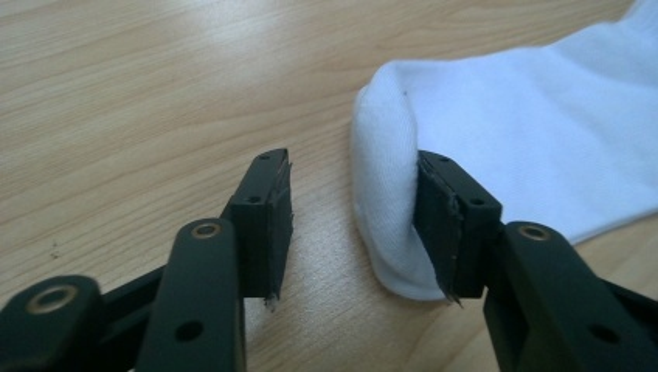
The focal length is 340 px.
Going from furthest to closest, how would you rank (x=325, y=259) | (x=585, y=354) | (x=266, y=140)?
1. (x=266, y=140)
2. (x=325, y=259)
3. (x=585, y=354)

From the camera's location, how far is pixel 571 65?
14.2 cm

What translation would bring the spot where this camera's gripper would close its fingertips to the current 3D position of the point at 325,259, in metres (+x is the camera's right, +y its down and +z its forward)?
(-0.011, 0.018, 0.000)

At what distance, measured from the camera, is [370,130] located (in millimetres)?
96

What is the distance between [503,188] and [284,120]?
8.5 cm

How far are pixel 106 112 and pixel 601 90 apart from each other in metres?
0.201

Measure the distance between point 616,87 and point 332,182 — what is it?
12.3 cm

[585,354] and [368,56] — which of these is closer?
[585,354]

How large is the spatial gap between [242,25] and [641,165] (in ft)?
0.568

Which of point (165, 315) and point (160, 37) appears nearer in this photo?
point (165, 315)

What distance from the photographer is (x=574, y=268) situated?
60 mm

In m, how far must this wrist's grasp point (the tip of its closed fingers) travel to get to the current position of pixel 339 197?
0.012

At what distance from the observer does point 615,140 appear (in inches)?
4.87

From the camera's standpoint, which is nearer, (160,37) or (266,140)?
(266,140)

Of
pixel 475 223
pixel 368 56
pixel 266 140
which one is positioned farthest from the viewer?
pixel 368 56

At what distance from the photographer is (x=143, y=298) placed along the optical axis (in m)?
0.067

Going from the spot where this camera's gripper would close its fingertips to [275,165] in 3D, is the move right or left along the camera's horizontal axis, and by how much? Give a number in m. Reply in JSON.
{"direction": "left", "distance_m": 0.025}

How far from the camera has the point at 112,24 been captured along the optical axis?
0.158m

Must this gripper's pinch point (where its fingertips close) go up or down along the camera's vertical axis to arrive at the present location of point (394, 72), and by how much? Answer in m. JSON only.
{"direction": "up", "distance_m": 0.045}

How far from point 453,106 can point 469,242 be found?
0.076 metres

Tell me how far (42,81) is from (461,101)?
0.175 metres

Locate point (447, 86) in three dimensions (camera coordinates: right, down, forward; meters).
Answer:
(0.049, -0.040, 0.136)

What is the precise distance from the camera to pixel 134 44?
15.3 cm

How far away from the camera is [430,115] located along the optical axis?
12.9 cm

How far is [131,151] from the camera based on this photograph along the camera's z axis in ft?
0.419

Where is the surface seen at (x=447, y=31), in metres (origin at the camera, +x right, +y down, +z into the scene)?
(0.059, -0.075, 0.163)

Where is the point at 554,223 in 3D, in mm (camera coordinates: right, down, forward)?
(77, 13, 113)
